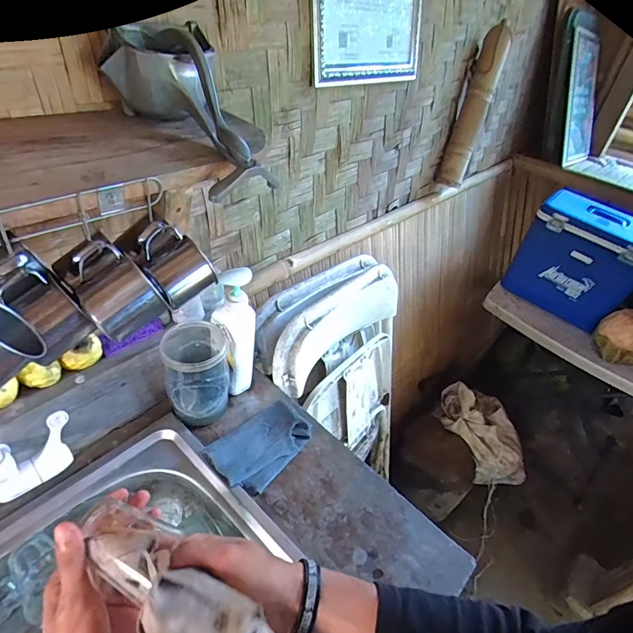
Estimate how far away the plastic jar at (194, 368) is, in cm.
67.5
